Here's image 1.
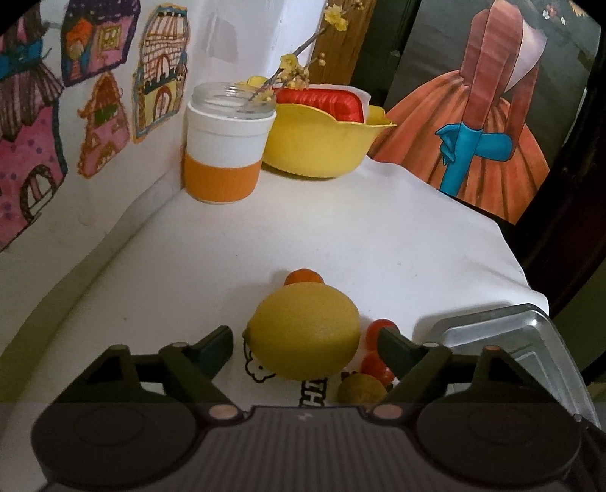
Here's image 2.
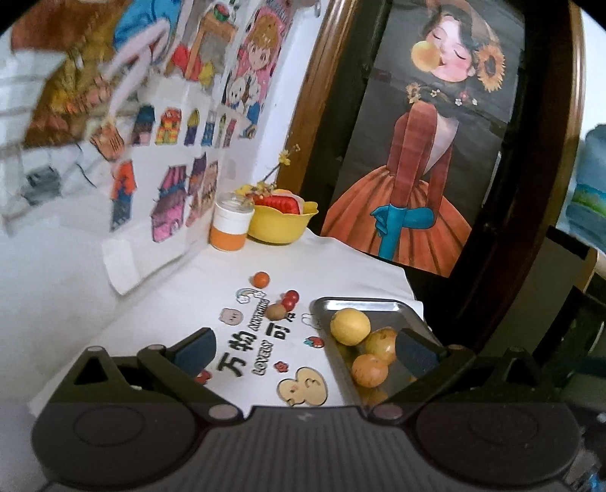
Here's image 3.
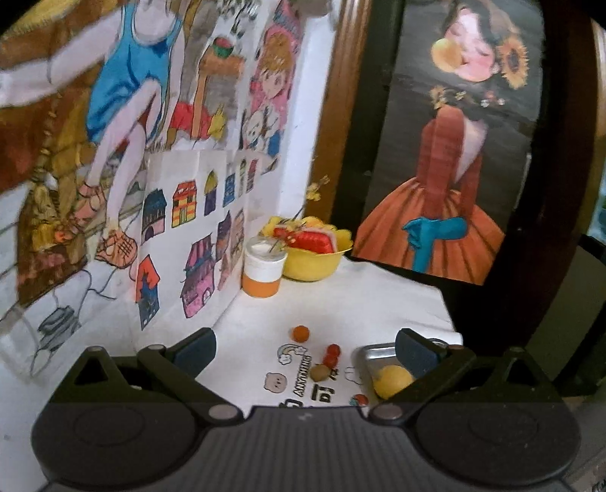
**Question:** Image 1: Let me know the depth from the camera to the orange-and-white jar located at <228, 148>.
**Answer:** 8.8 in

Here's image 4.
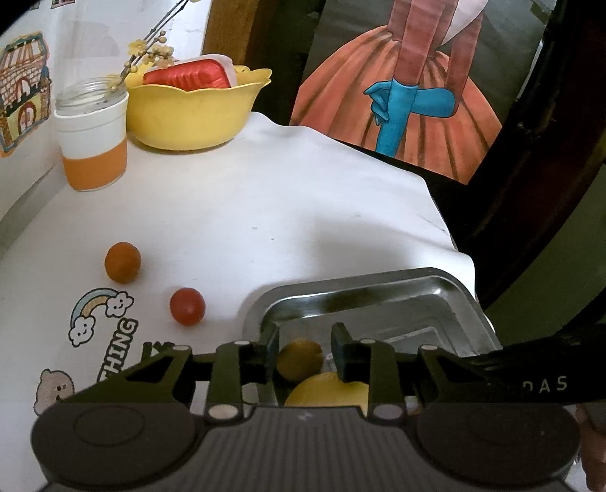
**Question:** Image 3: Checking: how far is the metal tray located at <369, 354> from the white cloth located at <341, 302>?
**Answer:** 6.4 in

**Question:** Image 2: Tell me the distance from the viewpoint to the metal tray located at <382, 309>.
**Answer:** 20.7 in

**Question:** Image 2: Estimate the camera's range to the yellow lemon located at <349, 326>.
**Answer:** 15.4 in

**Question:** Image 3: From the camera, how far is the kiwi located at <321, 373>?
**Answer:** 15.8 in

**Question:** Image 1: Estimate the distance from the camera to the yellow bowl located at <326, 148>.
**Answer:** 11.6 in

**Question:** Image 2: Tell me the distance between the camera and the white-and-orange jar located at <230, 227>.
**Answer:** 21.8 in

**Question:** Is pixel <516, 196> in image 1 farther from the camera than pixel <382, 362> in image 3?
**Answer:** yes

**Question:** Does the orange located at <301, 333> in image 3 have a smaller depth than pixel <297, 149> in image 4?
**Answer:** no

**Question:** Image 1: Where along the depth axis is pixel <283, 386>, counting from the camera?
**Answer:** 6.1 in

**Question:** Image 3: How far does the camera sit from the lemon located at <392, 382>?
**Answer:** 14.3 in

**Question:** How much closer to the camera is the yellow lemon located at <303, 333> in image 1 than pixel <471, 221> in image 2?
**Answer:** 34.8 in

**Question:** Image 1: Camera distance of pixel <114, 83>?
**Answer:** 4.2 in

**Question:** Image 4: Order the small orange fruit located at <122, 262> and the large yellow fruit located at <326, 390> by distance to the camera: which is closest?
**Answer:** the large yellow fruit

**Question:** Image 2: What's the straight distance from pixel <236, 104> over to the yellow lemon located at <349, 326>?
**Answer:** 18.1 in

